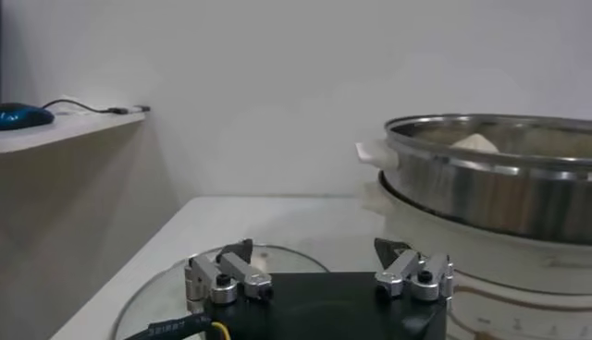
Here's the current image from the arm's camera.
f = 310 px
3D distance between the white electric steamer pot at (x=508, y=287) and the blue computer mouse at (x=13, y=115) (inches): 26.9
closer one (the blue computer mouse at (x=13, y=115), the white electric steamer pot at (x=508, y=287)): white electric steamer pot
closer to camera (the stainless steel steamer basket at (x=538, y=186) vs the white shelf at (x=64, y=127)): stainless steel steamer basket
